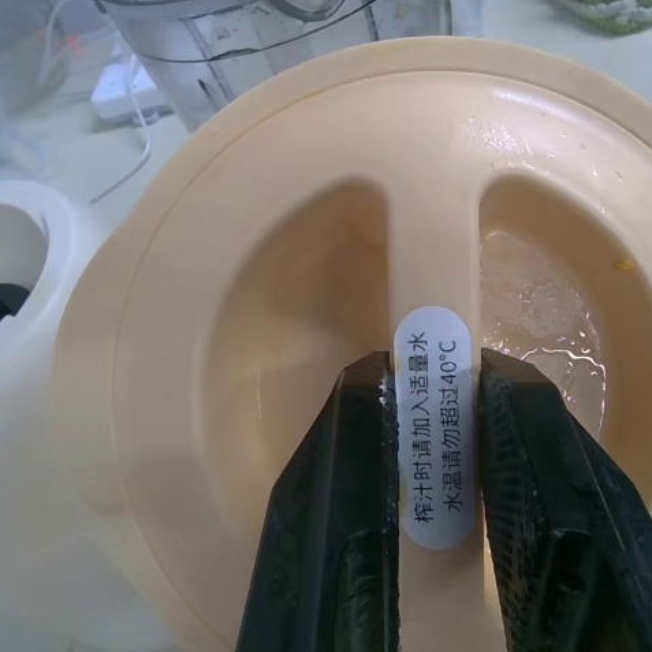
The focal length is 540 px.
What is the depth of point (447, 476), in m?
0.09
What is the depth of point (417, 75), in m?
0.10
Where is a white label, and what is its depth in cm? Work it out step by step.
Pixel: (431, 338)
Opposite edges: (431, 306), (440, 548)
Span in the image = √((440 − 431)² + (548 − 306)²) = 242 px
Physical span ≈ 3.9 cm
Depth = focal length × physical span ÷ span in the image = 540 × 3.9 ÷ 242 = 8.7 cm
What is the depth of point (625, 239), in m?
0.10
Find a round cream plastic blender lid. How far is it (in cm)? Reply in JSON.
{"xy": [334, 204], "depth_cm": 10.0}
